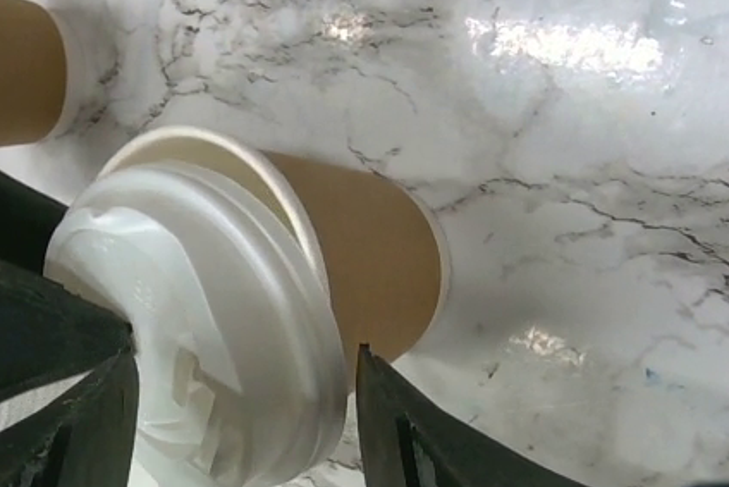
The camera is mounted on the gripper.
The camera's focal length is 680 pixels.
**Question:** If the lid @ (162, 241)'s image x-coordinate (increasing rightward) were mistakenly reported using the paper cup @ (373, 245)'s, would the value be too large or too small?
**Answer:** too large

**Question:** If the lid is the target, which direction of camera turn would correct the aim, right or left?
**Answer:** left

